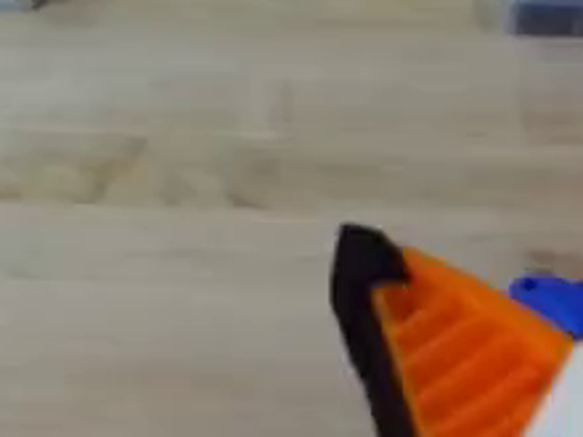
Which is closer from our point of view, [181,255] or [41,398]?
[41,398]

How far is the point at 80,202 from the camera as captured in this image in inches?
19.22

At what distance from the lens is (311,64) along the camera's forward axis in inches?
21.60

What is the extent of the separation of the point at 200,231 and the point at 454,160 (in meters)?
0.134

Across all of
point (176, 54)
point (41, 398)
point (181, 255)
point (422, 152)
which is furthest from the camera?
point (176, 54)

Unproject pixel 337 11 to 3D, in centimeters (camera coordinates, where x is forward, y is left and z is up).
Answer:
(57.3, -2.5, 12.1)

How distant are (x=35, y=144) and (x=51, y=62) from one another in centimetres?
6.2

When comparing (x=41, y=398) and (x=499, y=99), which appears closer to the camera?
(x=41, y=398)

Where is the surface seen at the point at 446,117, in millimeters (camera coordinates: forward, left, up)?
(527, -78, 53)

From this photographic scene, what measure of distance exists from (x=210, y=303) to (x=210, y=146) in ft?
0.312

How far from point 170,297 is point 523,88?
22.3 cm

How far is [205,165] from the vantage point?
19.86 inches

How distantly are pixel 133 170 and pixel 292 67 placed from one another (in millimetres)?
111

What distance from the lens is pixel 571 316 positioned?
0.422 meters

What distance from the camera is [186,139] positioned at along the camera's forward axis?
51.4 cm

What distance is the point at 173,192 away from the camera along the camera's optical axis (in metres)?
0.493

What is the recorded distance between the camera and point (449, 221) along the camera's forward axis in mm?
489

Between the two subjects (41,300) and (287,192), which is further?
(287,192)

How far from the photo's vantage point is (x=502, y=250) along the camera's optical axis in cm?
48.0

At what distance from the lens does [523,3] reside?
54.0cm

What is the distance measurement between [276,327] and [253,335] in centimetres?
1.2

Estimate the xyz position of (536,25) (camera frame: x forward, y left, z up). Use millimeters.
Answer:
(555, -130, 106)

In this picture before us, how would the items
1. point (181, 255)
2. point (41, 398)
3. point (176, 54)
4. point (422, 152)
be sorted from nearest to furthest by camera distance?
point (41, 398), point (181, 255), point (422, 152), point (176, 54)
